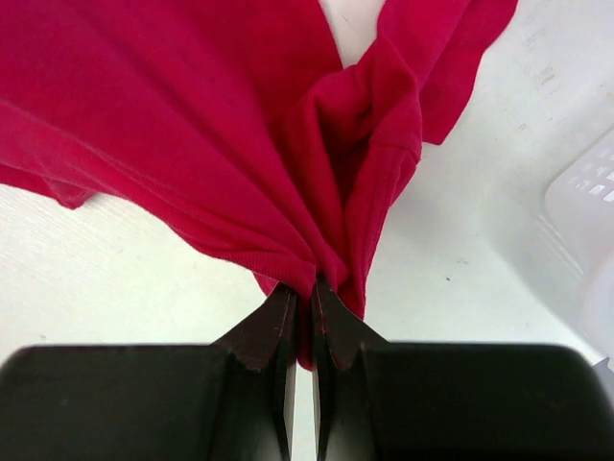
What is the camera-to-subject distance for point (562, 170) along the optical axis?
0.785 feet

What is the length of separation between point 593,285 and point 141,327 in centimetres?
28.2

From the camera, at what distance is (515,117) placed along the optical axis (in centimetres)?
22.3

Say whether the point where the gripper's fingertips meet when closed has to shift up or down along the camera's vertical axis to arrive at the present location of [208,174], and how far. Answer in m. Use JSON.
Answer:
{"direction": "up", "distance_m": 0.042}

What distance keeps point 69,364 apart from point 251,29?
197 millimetres

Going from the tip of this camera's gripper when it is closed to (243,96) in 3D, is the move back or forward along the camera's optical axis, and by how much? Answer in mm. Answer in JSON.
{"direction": "forward", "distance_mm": 47}

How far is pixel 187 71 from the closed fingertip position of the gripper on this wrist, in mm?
110

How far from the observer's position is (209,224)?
14.6 cm

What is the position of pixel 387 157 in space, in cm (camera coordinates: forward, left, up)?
(18.0, -4.0, 3.4)

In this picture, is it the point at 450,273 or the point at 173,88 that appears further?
the point at 450,273

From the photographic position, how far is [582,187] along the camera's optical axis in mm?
205

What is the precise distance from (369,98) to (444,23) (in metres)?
0.051

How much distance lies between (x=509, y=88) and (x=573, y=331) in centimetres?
21.3

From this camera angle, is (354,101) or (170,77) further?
(354,101)

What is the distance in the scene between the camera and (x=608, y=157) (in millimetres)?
204

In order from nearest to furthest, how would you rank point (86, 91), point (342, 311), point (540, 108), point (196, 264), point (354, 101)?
1. point (342, 311)
2. point (86, 91)
3. point (354, 101)
4. point (540, 108)
5. point (196, 264)

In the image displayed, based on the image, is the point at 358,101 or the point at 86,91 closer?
the point at 86,91

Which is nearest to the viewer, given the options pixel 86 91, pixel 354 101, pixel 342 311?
pixel 342 311

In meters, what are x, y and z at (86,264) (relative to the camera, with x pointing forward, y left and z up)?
(0.259, 0.150, -0.025)

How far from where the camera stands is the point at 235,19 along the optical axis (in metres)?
0.189

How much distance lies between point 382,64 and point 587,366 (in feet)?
0.591

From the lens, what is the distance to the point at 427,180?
0.239 meters

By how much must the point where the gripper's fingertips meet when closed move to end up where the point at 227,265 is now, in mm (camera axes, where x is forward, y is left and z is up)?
(114, 53, -5)

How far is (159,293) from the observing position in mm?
272

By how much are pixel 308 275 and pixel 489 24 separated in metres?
0.170

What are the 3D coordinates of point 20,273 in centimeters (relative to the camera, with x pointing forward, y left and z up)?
(26.0, 19.7, -3.1)

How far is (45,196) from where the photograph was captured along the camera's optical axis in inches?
9.03
